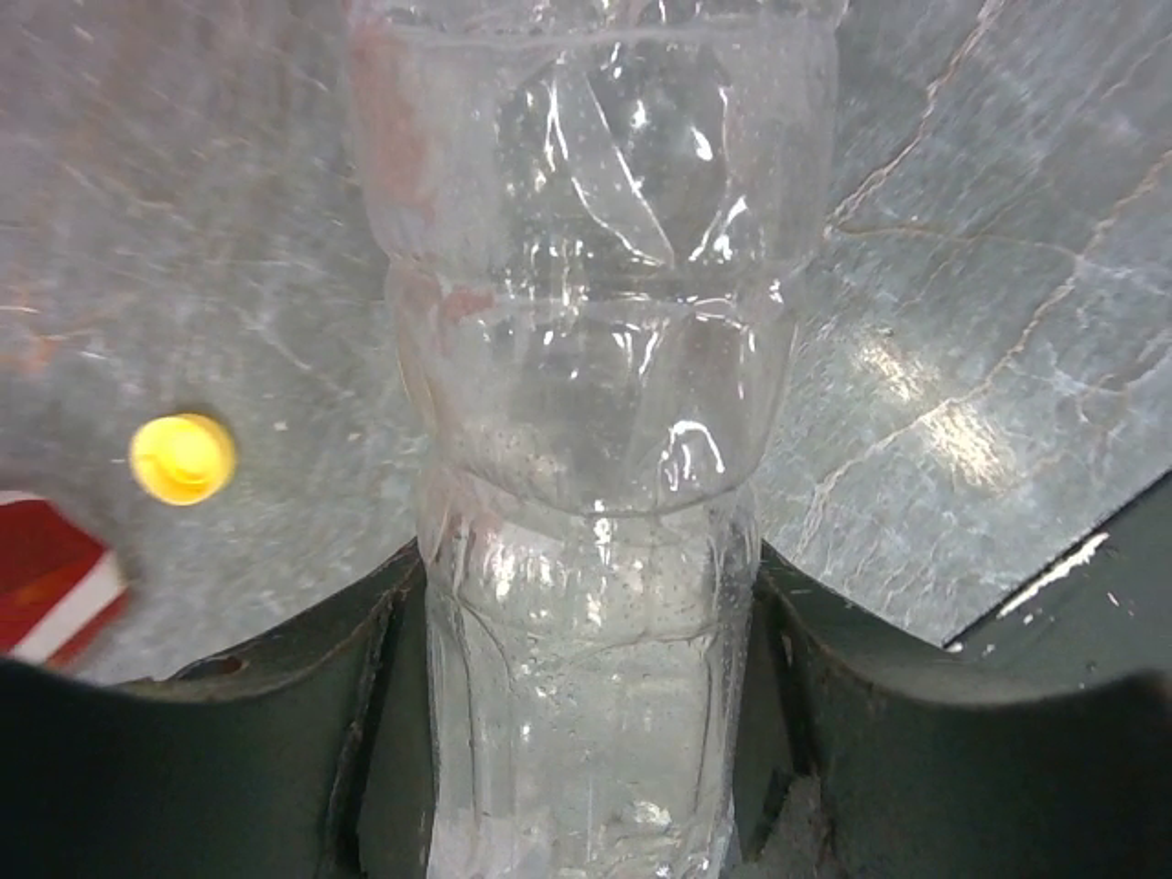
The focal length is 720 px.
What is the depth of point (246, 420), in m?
0.25
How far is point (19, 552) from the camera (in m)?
0.23
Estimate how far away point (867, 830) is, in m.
0.07
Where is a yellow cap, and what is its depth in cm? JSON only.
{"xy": [180, 453], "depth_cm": 24.5}
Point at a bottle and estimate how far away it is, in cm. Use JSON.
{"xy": [596, 174], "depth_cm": 11.7}
